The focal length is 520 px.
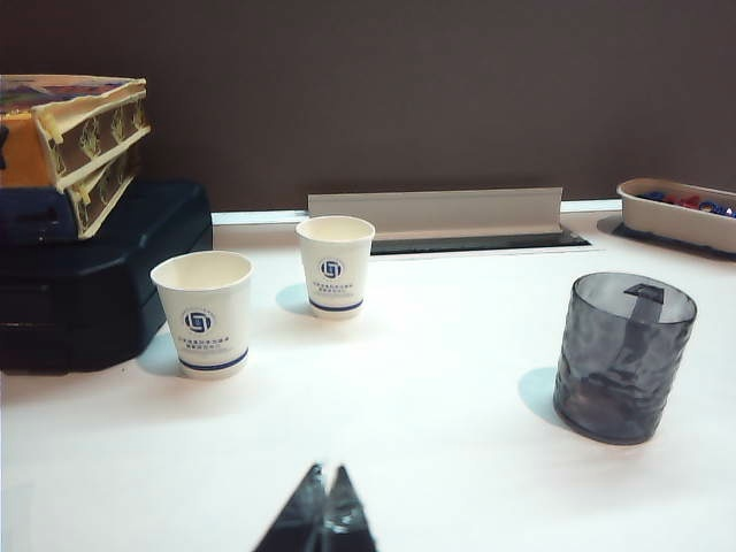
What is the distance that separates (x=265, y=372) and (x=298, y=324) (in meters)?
0.079

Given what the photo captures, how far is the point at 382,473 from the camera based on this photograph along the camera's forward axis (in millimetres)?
334

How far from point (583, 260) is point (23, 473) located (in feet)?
1.968

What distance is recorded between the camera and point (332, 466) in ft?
1.109

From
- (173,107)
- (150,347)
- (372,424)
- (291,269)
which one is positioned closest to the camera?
(372,424)

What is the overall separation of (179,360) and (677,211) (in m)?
0.612

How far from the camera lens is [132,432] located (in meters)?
0.362

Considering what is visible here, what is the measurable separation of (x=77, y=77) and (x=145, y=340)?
1.124 ft

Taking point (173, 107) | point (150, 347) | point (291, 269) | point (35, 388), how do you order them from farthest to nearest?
point (173, 107), point (291, 269), point (150, 347), point (35, 388)

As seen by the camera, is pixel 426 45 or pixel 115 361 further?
pixel 426 45

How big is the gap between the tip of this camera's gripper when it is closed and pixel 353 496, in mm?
242

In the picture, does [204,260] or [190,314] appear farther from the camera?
[204,260]

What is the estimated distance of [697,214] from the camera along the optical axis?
0.654m

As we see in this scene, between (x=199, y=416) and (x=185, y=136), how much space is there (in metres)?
0.429

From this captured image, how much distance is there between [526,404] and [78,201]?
1.293 feet

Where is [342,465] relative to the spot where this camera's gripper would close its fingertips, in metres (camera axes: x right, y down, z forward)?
(-0.014, 0.084, 0.244)

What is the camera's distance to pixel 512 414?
0.388m

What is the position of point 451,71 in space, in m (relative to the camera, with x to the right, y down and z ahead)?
(0.097, -0.272, 0.694)

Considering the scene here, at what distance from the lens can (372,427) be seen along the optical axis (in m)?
0.372

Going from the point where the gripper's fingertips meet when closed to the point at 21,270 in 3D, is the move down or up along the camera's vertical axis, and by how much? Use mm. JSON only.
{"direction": "up", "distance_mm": 43}

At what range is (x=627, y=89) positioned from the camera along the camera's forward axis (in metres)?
0.742

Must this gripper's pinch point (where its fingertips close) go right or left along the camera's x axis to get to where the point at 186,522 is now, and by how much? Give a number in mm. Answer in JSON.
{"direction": "left", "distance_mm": 99}

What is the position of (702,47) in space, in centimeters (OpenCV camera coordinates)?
(45.4, -32.2, 73.2)

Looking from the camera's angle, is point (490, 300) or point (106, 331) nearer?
point (106, 331)

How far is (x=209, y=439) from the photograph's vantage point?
0.358m

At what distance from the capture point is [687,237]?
26.83 inches

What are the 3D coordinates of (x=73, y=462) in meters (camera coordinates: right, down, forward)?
(-0.196, 0.119, 0.337)
